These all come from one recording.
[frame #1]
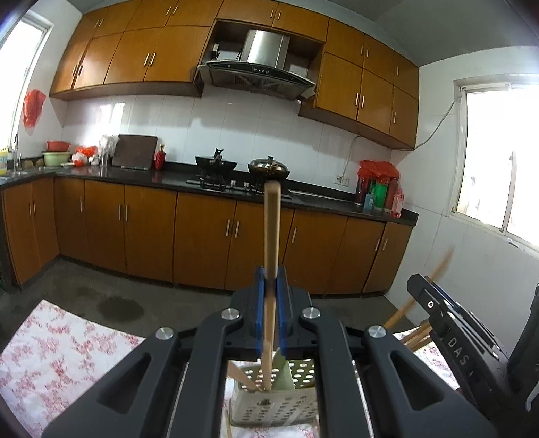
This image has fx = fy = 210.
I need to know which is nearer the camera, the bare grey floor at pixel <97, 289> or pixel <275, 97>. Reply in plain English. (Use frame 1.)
The bare grey floor at pixel <97, 289> is closer to the camera.
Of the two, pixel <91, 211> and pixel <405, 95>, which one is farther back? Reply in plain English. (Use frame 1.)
My answer is pixel <405, 95>.
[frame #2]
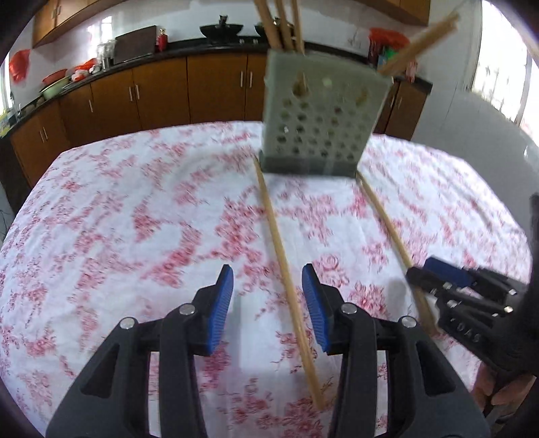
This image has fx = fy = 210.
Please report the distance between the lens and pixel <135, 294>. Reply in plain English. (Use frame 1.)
Estimated at 1.20 meters.
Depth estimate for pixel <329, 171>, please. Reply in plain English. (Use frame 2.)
Maybe 0.25 meters.
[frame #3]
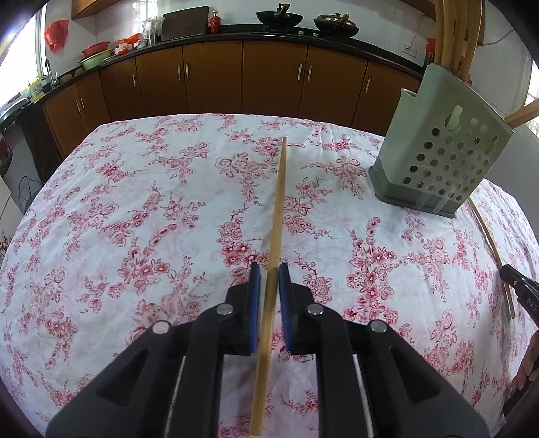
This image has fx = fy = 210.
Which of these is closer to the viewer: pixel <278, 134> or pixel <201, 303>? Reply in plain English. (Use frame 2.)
Pixel <201, 303>, it seems.
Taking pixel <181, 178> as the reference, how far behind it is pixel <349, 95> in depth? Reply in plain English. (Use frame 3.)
0.90 meters behind.
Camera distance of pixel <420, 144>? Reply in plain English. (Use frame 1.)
Maybe 1.59 meters.
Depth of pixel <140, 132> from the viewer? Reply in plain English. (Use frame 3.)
Estimated at 0.24 meters.
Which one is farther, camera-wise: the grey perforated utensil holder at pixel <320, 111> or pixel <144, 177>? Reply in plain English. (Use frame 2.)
I'd go with pixel <144, 177>.
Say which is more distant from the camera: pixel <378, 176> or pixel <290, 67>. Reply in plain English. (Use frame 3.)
Pixel <290, 67> is further.
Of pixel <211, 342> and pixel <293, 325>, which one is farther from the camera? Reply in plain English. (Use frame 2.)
Pixel <293, 325> is further away.
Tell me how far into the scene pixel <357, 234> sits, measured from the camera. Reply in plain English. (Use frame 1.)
1.53 meters, roughly.
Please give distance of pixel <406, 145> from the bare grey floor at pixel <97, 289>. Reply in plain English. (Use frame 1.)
Close to 2.86 meters.
